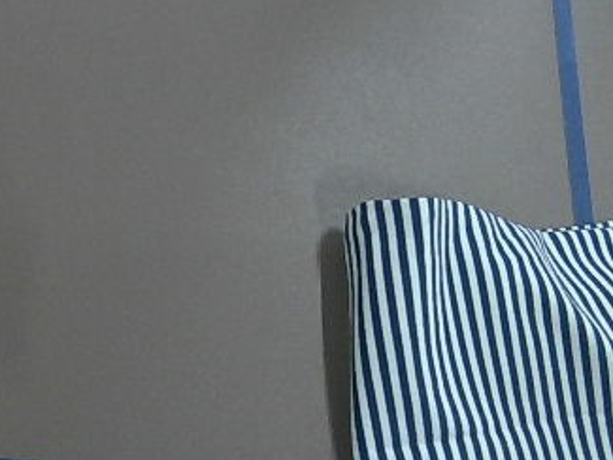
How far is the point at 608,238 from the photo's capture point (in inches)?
15.33

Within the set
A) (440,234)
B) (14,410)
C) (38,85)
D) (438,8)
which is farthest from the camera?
(438,8)

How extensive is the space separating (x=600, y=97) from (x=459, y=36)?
7.2cm

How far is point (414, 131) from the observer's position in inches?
14.61

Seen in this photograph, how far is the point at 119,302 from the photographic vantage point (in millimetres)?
307

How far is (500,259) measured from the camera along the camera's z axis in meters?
0.354

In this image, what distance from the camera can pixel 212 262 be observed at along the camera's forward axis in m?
0.324

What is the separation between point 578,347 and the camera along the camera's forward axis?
35.8 cm

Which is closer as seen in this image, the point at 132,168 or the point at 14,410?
the point at 14,410

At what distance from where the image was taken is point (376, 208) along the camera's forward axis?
0.341 metres

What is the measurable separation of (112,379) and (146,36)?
0.135 metres

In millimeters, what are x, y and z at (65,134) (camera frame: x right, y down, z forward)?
(-89, -35, 318)

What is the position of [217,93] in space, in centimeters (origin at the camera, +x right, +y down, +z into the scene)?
(-3.5, -5.4, 34.4)

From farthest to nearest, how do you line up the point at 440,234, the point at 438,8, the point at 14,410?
the point at 438,8
the point at 440,234
the point at 14,410

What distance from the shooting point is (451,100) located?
38.2 centimetres

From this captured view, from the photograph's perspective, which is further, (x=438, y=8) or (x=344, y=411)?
(x=438, y=8)

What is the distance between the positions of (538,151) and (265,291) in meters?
0.142

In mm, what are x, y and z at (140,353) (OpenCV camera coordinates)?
(-58, 43, 305)

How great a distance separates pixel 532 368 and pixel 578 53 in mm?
151

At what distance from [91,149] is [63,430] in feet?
0.334

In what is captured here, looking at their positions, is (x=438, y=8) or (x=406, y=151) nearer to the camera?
(x=406, y=151)

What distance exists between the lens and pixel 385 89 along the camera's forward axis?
0.372 meters

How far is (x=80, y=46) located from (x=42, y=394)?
0.436 feet
